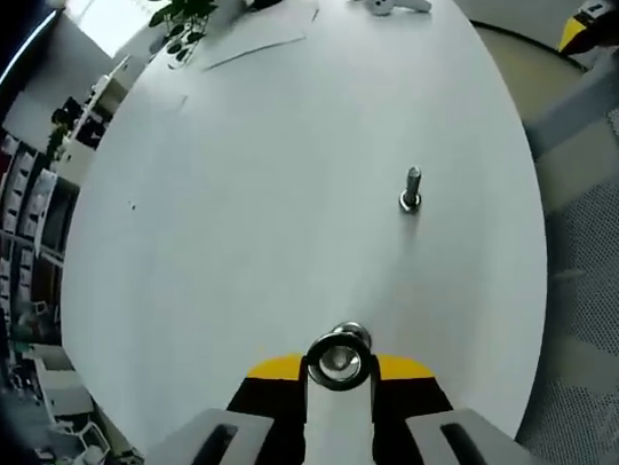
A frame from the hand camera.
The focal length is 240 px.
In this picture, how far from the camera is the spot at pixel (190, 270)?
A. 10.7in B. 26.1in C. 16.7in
A

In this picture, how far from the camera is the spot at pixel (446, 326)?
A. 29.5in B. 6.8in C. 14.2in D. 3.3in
B

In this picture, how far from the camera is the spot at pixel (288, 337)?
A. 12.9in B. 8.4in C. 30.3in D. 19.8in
B

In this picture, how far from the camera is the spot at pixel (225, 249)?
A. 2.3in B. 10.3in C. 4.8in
B

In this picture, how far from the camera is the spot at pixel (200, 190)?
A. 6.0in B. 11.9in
B

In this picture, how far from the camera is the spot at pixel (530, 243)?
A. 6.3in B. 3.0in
A

